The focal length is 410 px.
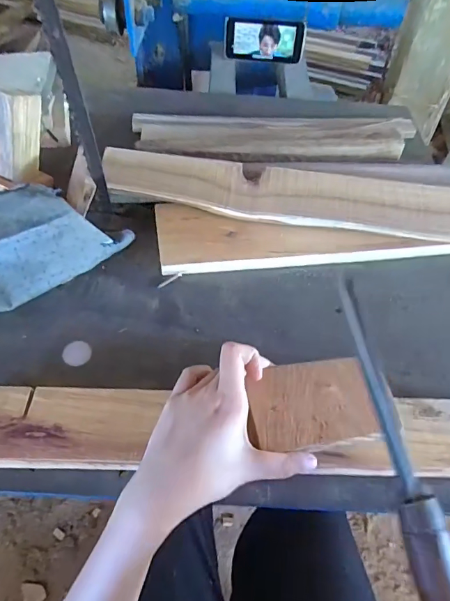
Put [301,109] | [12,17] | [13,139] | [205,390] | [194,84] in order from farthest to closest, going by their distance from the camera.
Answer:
[12,17], [194,84], [301,109], [13,139], [205,390]

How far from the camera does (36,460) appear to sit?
0.303 metres

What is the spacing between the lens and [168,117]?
619 mm

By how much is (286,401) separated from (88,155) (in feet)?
1.059

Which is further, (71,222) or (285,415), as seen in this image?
(71,222)

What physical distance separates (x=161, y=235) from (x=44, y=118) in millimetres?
254

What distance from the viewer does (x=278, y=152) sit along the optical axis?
563mm

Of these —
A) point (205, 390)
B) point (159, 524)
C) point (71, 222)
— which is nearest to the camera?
point (159, 524)

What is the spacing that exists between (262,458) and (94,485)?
135mm

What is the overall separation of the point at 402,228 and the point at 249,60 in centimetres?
53.2

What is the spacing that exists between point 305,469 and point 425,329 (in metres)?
0.224

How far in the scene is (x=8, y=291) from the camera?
385mm

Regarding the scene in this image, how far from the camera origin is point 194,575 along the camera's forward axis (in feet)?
1.598

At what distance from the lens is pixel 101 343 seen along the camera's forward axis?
0.394 meters

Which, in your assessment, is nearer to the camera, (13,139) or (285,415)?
(285,415)

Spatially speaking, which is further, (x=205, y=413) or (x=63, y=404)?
(x=63, y=404)

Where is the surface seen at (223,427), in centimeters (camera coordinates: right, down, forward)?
(-0.1, 8.9, 28.7)

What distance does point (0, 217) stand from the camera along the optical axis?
40.1 centimetres

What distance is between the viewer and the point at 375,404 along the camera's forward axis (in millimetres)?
254

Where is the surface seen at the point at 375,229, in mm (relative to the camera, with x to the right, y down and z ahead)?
(177, -83, 480)

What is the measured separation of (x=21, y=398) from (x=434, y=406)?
34.5cm

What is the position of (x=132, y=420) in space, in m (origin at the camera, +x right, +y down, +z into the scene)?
(-0.073, 0.093, 0.319)

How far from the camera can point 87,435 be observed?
312 mm
